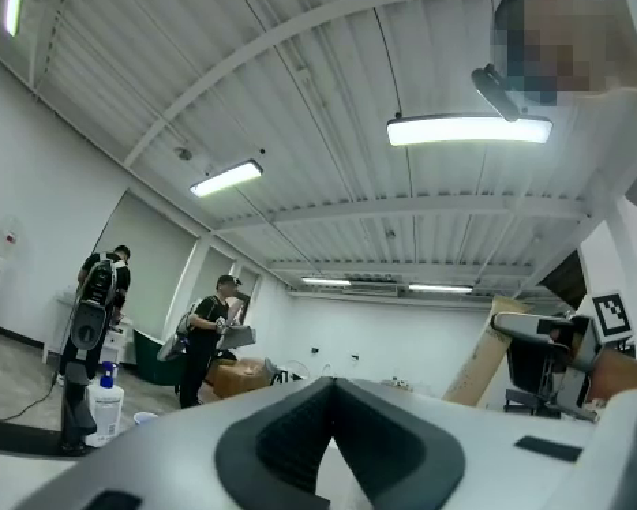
What depth would a depth sensor at the camera report for the spot at (x=315, y=352)?
[A] 2.17 m [B] 1.01 m [C] 4.63 m
C
What's the camera depth reading for the spot at (x=356, y=216)?
[A] 7.04 m [B] 3.57 m [C] 5.02 m [D] 2.55 m
D
Need the closer of the spot at (x=262, y=323) and the spot at (x=460, y=322) to the camera.
[A] the spot at (x=262, y=323) [B] the spot at (x=460, y=322)
B
What distance is there between the spot at (x=356, y=216) and the spot at (x=460, y=322)?
[A] 3.33 m [B] 5.33 m [C] 2.08 m
A
Quick one: depth of the spot at (x=389, y=171)?
[A] 3.95 m [B] 2.06 m [C] 1.07 m [D] 7.56 m
B
Which is nearer to us in this shot, the spot at (x=427, y=141) or the spot at (x=407, y=220)?
[A] the spot at (x=407, y=220) [B] the spot at (x=427, y=141)
B
